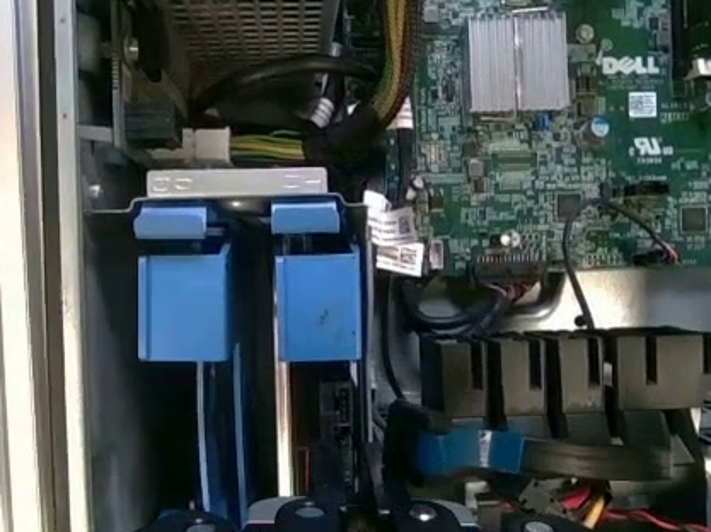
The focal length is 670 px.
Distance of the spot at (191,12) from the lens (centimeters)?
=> 19.2
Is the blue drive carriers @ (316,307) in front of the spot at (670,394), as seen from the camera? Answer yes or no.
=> yes
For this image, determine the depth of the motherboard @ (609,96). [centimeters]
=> 31.5
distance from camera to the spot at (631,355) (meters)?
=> 0.240
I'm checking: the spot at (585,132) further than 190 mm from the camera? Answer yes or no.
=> yes
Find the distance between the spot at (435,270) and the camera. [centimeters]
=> 30.8
